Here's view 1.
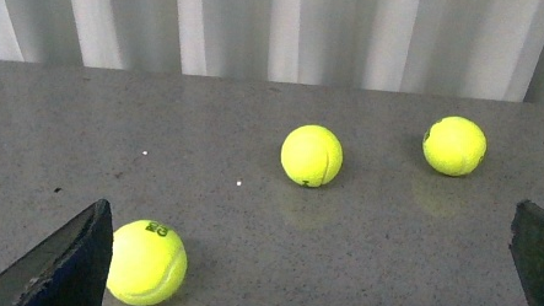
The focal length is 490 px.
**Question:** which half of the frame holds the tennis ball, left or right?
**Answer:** left

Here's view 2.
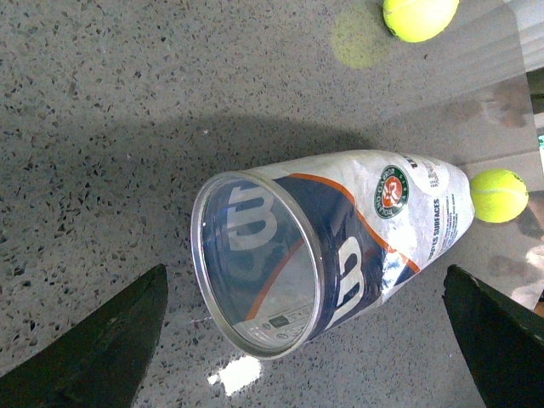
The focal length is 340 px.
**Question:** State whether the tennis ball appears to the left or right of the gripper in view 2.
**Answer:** right

